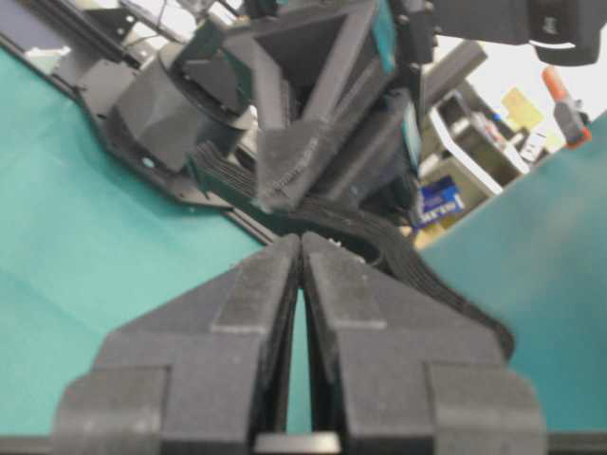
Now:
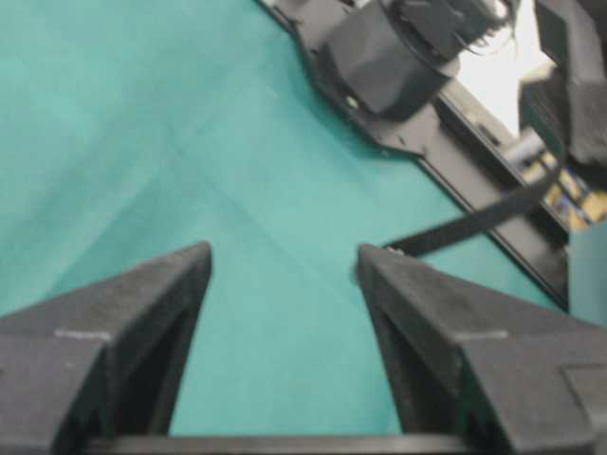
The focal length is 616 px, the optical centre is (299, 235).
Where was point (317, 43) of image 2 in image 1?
[104, 107]
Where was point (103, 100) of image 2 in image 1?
out of view
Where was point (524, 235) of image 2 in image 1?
hidden
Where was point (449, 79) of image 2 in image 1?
[244, 131]
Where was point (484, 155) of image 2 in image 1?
hidden
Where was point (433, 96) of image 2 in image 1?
[233, 148]
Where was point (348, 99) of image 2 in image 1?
[144, 160]
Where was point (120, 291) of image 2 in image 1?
on the gripper
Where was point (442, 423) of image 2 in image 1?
on the gripper
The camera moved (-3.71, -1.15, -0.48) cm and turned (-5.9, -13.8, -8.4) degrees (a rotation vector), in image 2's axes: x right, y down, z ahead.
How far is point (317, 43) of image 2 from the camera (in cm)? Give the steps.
Same point in image 1: (104, 107)
Lens distortion: small
Without the rotation = (104, 107) rotated by (5.9, 13.8, 8.4) degrees = (280, 30)
Disparity in x = 280 - 317 = -37 px
Pixels from centre = 280 - 299 = -19 px
Depth = (focal length * move right - pixels from centre * move ahead) / disparity = (616 * (-3.71) - (-19) * (-0.48)) / (-37) = (-2285.36 - 9.12) / (-37) = -2294.48 / (-37) = 62.0 cm
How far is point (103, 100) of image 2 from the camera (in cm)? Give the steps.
Same point in image 1: out of view, so can't triangulate
Estimated depth ~ 41.7 cm
